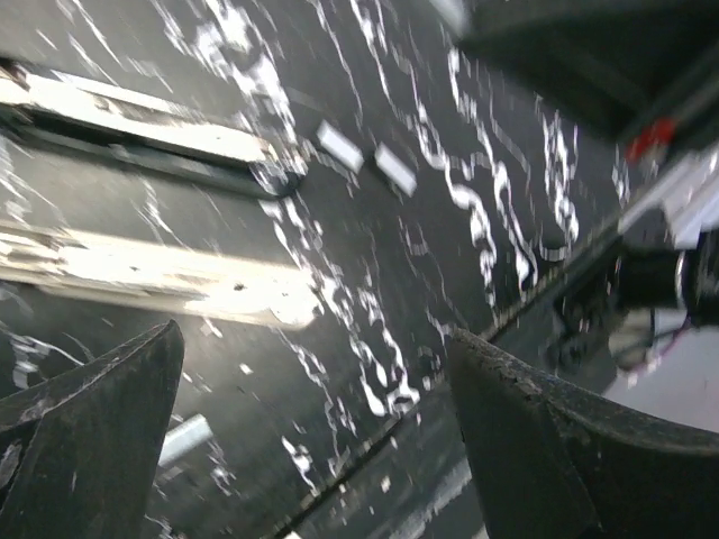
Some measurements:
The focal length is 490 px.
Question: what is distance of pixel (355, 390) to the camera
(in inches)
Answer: 12.8in

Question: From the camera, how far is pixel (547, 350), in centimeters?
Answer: 44.0cm

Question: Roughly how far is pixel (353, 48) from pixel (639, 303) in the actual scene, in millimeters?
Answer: 352mm

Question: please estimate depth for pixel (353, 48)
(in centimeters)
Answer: 32.6cm

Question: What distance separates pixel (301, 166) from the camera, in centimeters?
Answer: 27.5cm

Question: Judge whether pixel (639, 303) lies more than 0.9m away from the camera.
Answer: no

